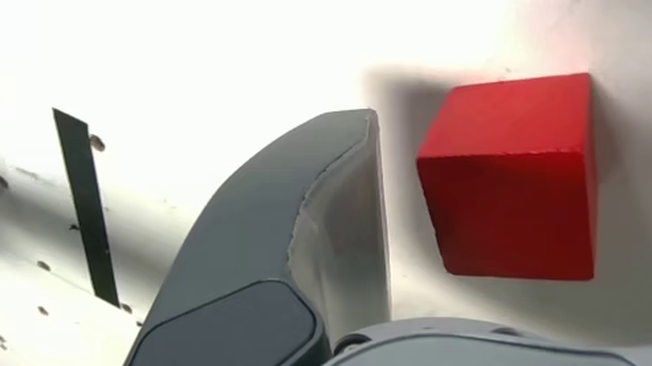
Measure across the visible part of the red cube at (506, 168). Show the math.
Real size ≈ 5.4 cm
Edges: (502, 82), (512, 276)
Apparent size = √((512 - 502)² + (276 - 82)²) = 194 px
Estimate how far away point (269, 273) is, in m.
0.076
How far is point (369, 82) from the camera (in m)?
0.170
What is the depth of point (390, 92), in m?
0.169
